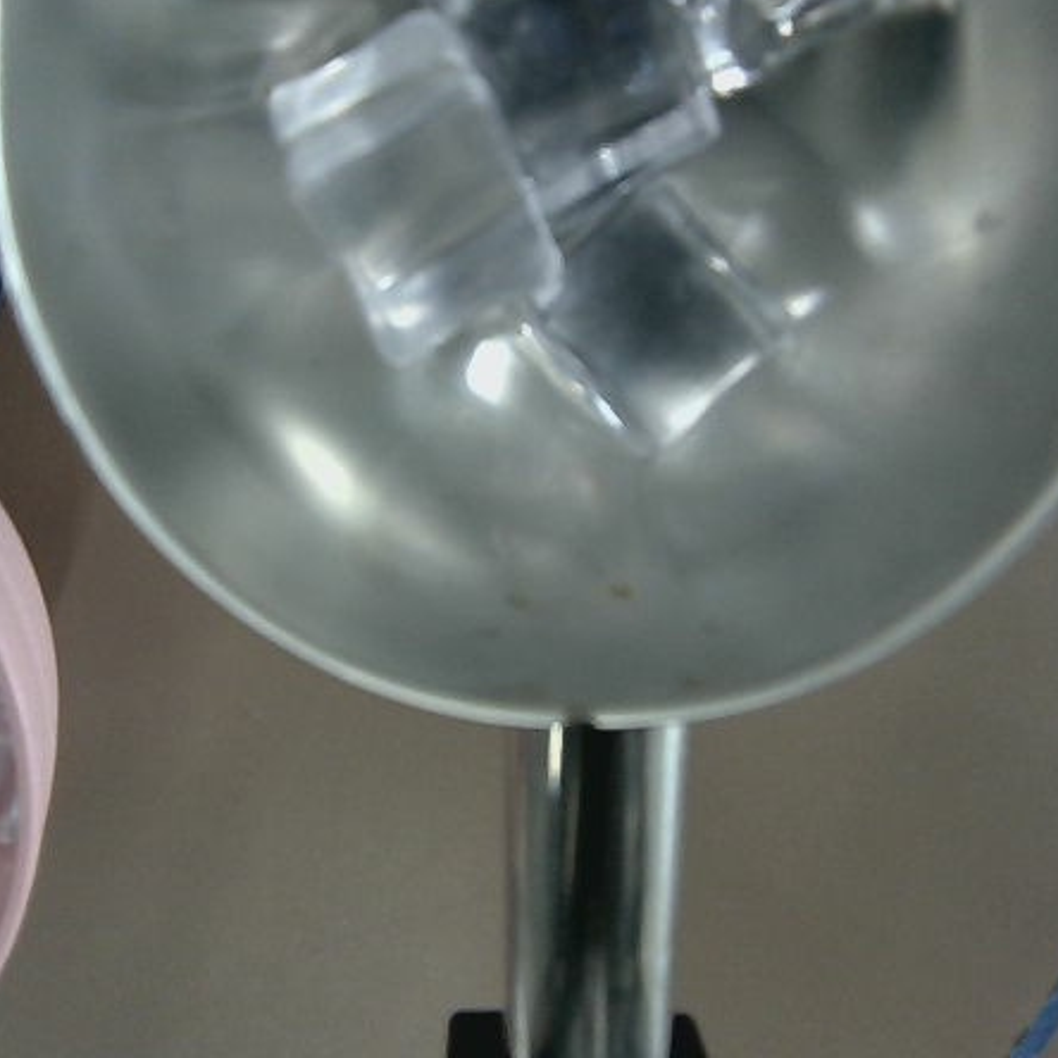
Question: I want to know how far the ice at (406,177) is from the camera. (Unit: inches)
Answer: It's roughly 5.6 in from the lens.

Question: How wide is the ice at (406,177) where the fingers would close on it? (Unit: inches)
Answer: Around 1.1 in, I'd say.

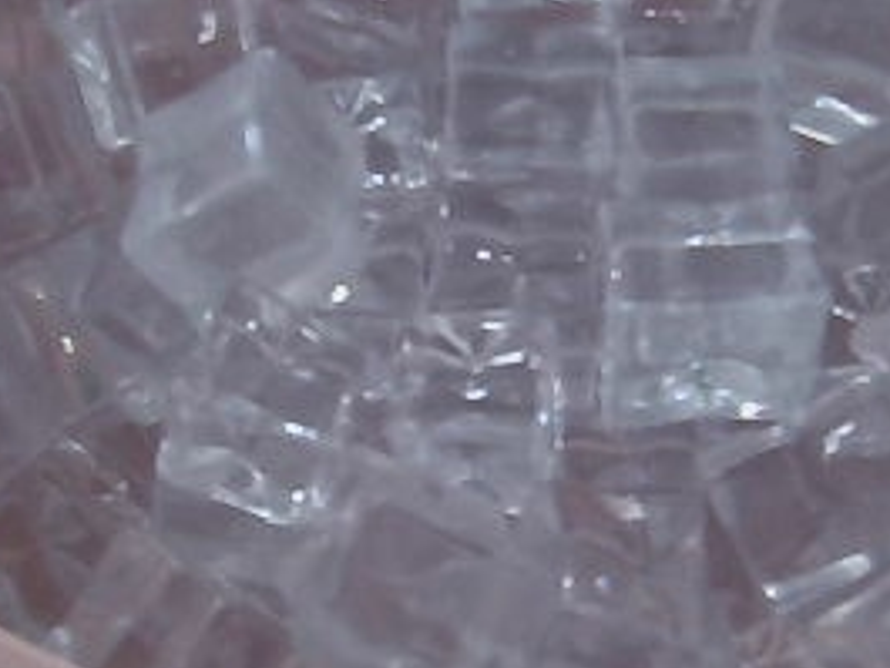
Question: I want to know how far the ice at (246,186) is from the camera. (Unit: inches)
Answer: It's roughly 6.8 in from the lens.

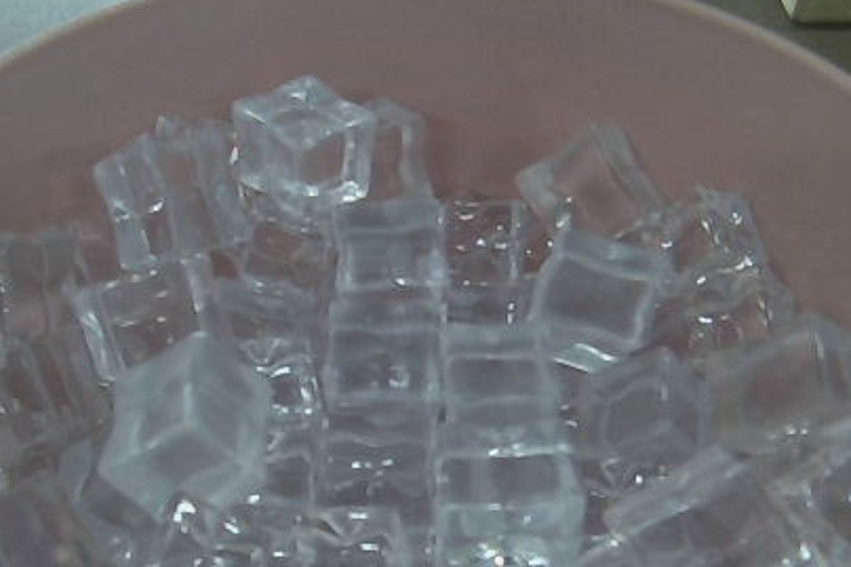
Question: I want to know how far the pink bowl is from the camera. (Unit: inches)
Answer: It's roughly 8.9 in from the lens.

